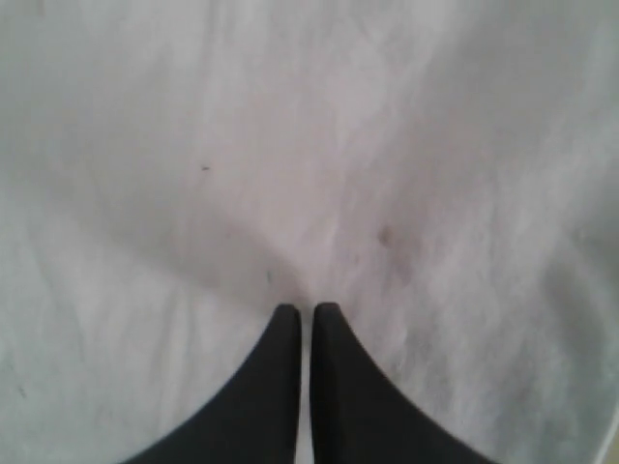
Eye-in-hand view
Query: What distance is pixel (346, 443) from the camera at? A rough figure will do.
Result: The camera is 6 centimeters from pixel (346, 443).
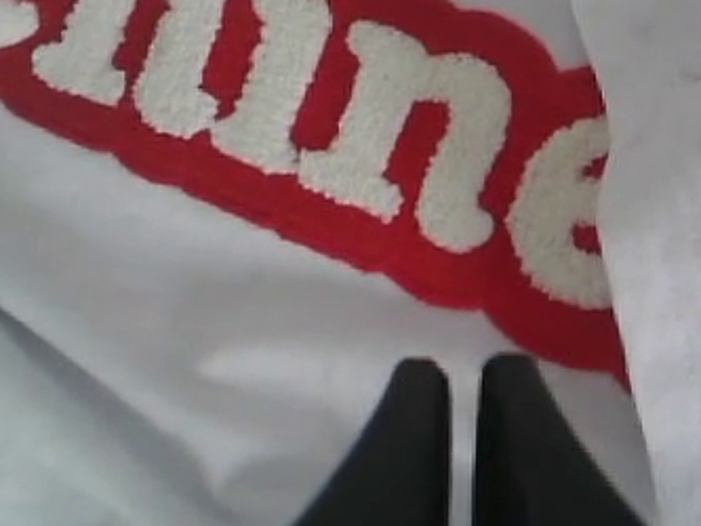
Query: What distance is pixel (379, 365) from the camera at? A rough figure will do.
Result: The camera is 25 centimeters from pixel (379, 365).
